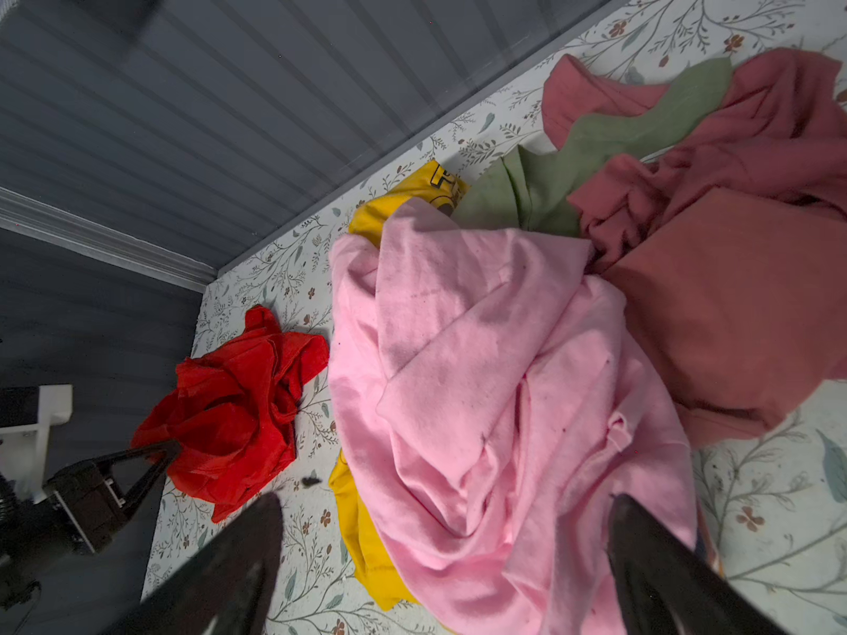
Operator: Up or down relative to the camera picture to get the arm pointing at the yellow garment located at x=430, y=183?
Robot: Up
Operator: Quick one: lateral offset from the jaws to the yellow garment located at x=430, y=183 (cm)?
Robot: Left by 1.1 centimetres
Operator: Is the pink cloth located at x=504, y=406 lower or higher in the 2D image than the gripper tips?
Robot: Higher
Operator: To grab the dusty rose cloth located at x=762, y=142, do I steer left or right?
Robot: Right
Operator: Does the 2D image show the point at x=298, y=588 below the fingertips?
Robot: Yep
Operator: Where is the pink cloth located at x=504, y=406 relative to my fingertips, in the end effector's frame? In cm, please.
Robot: Right by 3.5 centimetres, down by 5.0 centimetres and forward by 9.5 centimetres
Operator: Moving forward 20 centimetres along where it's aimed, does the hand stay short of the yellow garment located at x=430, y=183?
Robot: Yep
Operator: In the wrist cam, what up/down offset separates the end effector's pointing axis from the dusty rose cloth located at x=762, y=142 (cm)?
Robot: Up by 7.8 centimetres
